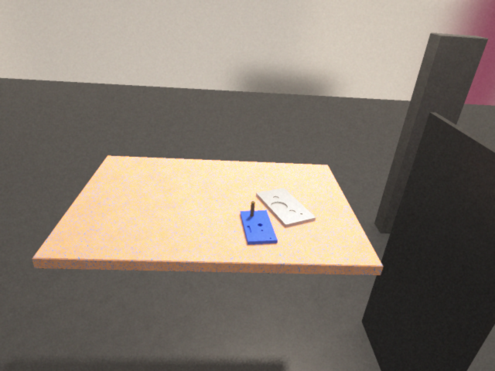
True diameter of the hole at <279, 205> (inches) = 1.8 inches
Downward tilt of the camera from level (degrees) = 29 degrees
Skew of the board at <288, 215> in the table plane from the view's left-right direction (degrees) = 65 degrees
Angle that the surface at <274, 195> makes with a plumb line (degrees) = 88 degrees
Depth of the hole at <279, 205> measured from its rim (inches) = 0.2 inches
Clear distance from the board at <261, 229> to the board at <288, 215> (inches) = 0.6 inches
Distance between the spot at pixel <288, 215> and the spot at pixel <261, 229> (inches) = 4.1 inches
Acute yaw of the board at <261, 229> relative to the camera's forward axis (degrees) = 11 degrees
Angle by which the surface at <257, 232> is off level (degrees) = 0 degrees
